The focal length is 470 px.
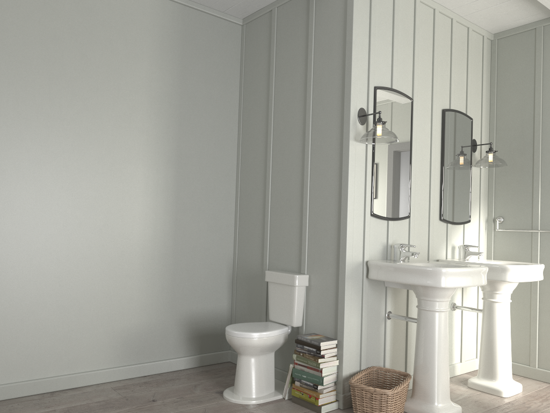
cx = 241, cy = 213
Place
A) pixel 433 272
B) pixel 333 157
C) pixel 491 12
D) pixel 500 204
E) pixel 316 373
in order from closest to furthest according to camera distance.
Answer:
pixel 433 272
pixel 316 373
pixel 333 157
pixel 491 12
pixel 500 204

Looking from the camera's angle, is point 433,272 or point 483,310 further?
point 483,310

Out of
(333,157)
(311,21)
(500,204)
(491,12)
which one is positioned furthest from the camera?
(500,204)

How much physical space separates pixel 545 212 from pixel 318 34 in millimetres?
2208

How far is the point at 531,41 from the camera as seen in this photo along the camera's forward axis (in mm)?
3771

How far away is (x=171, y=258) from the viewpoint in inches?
138

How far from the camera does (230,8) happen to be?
3699 millimetres

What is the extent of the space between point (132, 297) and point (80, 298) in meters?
0.36

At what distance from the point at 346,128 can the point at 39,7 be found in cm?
206

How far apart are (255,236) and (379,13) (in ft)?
5.80

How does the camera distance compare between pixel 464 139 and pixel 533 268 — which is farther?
pixel 464 139

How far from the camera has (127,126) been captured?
3.30m

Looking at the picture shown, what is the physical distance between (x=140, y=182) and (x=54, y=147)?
2.04ft

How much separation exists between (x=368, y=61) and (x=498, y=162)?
1.40 meters

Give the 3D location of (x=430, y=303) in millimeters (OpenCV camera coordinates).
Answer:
(1124, 533, 2829)

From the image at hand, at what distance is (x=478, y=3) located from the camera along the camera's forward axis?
11.4 ft

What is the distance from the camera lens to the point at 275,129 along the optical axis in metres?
3.51

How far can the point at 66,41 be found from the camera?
3056 mm

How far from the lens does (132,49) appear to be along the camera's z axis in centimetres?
333

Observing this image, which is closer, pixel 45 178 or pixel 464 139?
pixel 45 178

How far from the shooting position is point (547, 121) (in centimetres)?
365

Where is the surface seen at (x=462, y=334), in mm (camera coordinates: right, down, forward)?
(1719, 942, 3704)

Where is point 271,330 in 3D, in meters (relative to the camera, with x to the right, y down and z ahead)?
(0.19, 0.74, 2.99)
